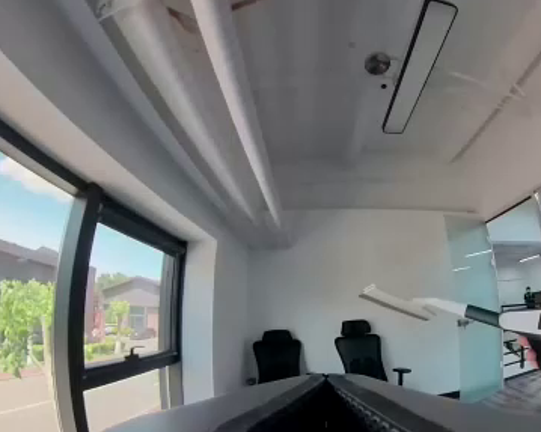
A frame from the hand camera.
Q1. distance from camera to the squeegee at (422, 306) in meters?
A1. 0.29

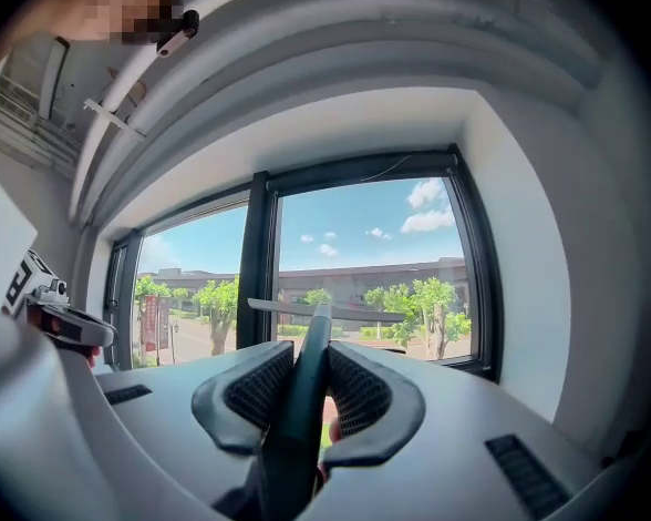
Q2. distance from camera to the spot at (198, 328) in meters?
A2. 0.77

